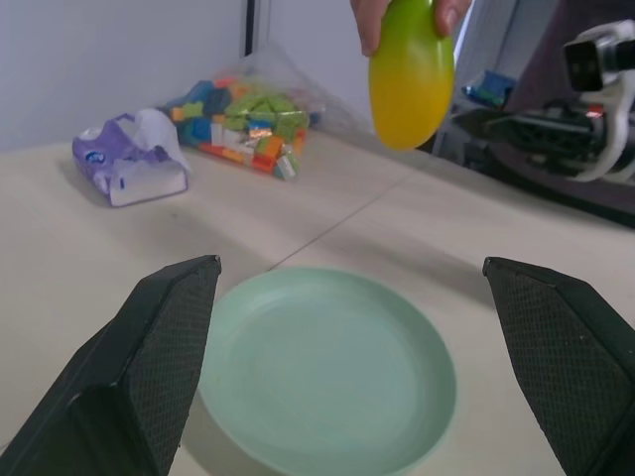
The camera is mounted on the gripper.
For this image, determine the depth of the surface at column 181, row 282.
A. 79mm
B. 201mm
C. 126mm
A. 79mm

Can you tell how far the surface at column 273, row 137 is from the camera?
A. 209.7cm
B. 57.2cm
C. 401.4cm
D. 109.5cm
B. 57.2cm

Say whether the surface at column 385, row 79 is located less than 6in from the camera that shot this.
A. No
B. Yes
A. No

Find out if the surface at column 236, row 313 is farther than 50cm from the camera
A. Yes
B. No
B. No

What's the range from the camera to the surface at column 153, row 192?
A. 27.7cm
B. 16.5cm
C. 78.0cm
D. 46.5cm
D. 46.5cm

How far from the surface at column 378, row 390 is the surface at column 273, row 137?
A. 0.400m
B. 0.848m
A. 0.400m

